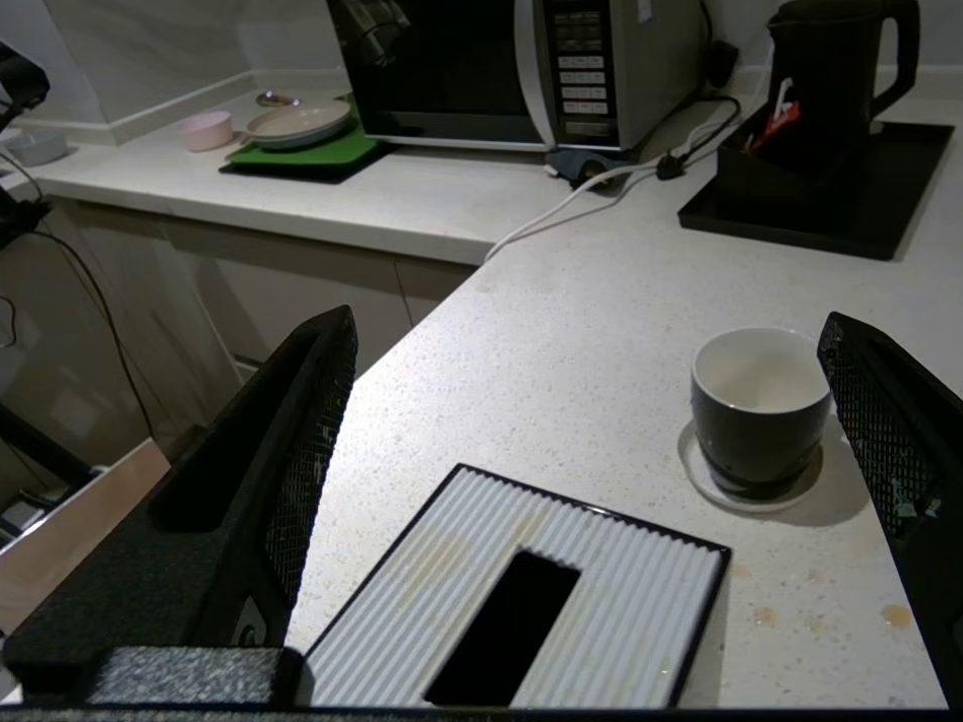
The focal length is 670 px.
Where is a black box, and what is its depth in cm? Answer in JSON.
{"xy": [544, 609], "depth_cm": 25.6}
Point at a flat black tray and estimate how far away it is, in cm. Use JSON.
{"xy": [890, 193], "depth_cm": 77.9}
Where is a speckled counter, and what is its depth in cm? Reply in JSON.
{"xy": [594, 326], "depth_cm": 66.1}
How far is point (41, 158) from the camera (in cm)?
143.6
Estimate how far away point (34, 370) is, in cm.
147.2
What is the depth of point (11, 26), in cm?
139.8
